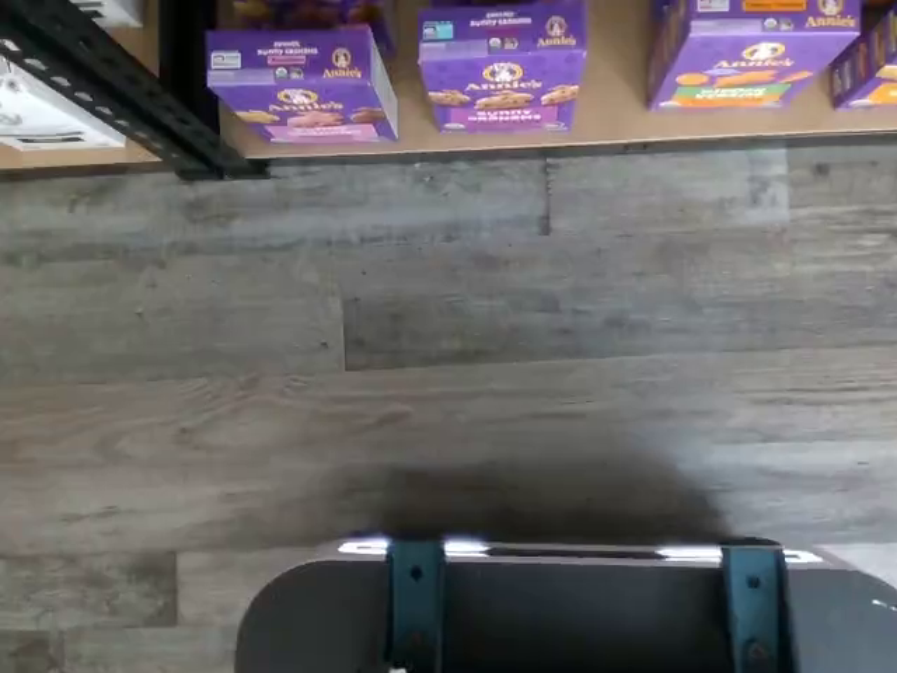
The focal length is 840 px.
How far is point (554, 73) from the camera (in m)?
0.732
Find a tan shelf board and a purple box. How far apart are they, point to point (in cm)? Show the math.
Tan shelf board: pixel (611, 115), depth ≈ 88.9 cm
Purple box: pixel (499, 66), depth ≈ 71.1 cm
Offset in the image plane ≈ 12.6 cm
Depth offset = 88.9 − 71.1 = 17.8 cm
Distance = √(offset in the image plane² + depth offset²) = √(12.6² + 17.8²) = 21.8 cm
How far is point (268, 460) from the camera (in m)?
0.962
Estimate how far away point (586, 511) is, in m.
0.931
